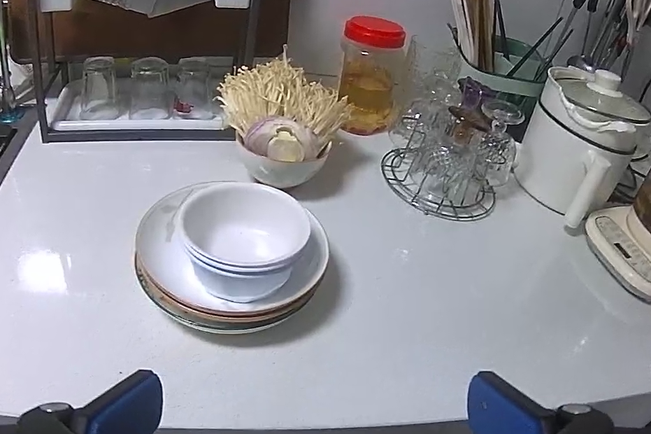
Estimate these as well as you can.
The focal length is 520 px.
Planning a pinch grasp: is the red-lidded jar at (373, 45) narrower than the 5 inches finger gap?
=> yes
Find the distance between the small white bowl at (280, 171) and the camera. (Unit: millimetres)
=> 605 millimetres
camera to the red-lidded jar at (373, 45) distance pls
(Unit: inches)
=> 28.5 inches
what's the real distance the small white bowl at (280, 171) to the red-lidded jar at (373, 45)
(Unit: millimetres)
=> 274 millimetres
